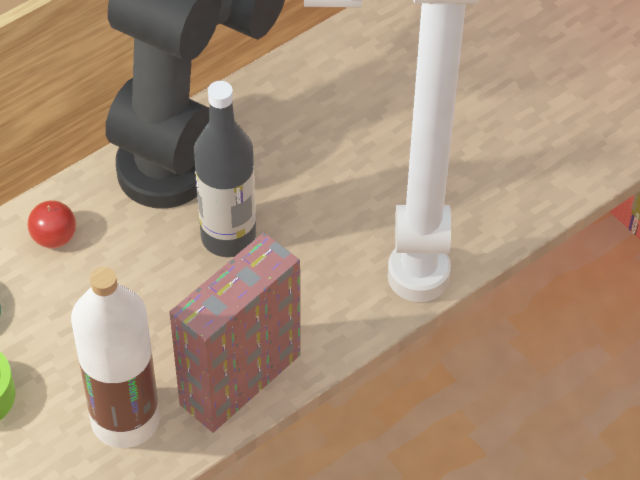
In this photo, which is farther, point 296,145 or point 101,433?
point 296,145

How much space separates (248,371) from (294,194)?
34.6 centimetres

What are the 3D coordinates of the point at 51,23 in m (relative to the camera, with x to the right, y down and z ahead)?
(-0.389, -0.314, 2.605)

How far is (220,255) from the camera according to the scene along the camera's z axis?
2433mm

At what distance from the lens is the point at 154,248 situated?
2.442m

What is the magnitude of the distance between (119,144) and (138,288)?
198 millimetres

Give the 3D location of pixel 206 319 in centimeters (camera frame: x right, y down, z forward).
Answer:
(-13.4, 9.4, 211.6)

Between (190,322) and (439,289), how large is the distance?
411 mm

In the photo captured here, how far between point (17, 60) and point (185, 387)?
639 mm

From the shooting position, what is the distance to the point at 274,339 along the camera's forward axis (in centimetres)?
224.8

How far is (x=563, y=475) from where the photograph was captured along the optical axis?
2994mm

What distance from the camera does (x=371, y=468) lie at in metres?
3.000

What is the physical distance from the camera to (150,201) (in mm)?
2467

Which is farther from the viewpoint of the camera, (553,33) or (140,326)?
(553,33)

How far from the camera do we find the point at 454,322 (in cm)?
317.3

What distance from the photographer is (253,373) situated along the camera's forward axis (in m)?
2.260

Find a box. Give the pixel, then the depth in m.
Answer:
(237, 331), 2.151 m

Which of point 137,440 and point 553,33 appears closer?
point 137,440
